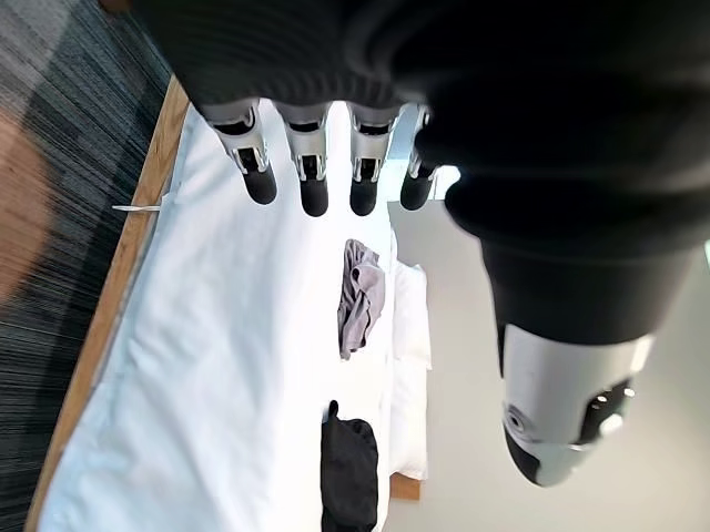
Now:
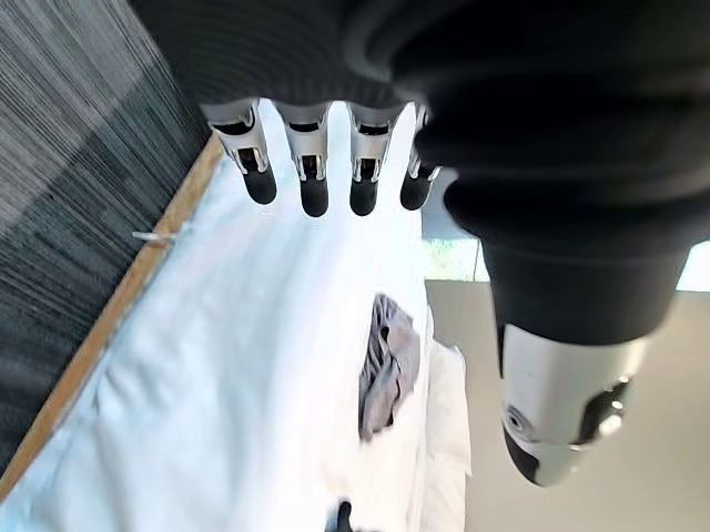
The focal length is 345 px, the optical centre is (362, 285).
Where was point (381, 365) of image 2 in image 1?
[354, 300]
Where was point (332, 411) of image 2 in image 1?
[320, 345]
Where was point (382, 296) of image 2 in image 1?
[351, 242]
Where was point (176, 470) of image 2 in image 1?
[212, 400]
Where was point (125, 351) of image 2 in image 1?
[145, 317]
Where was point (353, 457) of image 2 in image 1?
[338, 375]
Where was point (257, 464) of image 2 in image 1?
[272, 389]
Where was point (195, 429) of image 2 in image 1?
[220, 371]
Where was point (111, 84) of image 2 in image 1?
[40, 33]
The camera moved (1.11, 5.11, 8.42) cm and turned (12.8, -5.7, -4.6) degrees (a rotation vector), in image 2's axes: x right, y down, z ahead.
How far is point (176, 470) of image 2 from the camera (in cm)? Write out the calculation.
Match in image 1: (212, 400)
Lens distortion: small
With the camera's turn undone = (212, 400) rotated by (-12.8, 5.7, 4.6) degrees = (226, 475)
Disparity in x = 226 − 176 = 50 px
Pixels from centre = 226 − 362 = -136 px
Depth = (focal length × move right − pixels from centre × move ahead) ÷ disparity = (345 × 1.11 − (-136) × 8.42) ÷ 50 = (382.95 − (-1145.12)) ÷ 50 = 1528.07 ÷ 50 = 30.6 cm
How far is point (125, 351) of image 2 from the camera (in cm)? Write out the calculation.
Match in image 1: (145, 317)
Lens distortion: small
With the camera's turn undone = (145, 317) rotated by (-12.8, 5.7, 4.6) degrees = (178, 377)
Disparity in x = 178 − 125 = 53 px
Pixels from centre = 178 − 362 = -184 px
Depth = (focal length × move right − pixels from centre × move ahead) ÷ disparity = (345 × 1.11 − (-184) × 8.42) ÷ 53 = (382.95 − (-1549.28)) ÷ 53 = 1932.23 ÷ 53 = 36.5 cm
